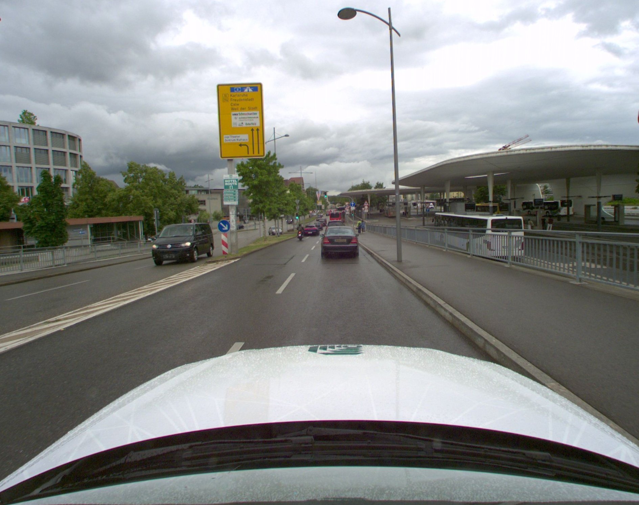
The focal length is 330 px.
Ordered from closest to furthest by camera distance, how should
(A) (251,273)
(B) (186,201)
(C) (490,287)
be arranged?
(C) (490,287) → (A) (251,273) → (B) (186,201)

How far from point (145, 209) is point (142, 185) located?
4619 mm

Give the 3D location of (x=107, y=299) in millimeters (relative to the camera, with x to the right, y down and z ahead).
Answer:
(-4772, 1024, 7709)

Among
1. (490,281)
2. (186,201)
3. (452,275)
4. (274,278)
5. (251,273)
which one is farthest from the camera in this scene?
(186,201)

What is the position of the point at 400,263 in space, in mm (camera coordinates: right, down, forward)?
(2648, 339, 10701)

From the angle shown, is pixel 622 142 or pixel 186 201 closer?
pixel 622 142

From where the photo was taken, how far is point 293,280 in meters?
8.90

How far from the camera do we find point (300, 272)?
1025 cm

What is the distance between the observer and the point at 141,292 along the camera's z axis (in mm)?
8009

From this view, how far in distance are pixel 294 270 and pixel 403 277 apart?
3903 millimetres

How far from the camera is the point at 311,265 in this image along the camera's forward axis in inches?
476

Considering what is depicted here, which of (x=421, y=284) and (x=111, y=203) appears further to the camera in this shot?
(x=111, y=203)

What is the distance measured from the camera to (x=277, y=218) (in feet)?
123

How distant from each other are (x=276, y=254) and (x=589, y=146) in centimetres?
2246

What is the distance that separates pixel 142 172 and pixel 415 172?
36184 millimetres

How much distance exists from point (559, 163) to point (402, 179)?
2151 cm

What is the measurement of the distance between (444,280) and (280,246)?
16.3 meters

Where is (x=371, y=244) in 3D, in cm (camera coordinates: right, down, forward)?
(312, -49, 1933)

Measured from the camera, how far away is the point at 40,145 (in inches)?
2527

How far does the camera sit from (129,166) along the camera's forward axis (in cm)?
4393

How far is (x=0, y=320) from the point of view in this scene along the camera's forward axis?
645 cm

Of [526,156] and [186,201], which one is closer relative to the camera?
[526,156]

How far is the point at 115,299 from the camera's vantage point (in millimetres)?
7558
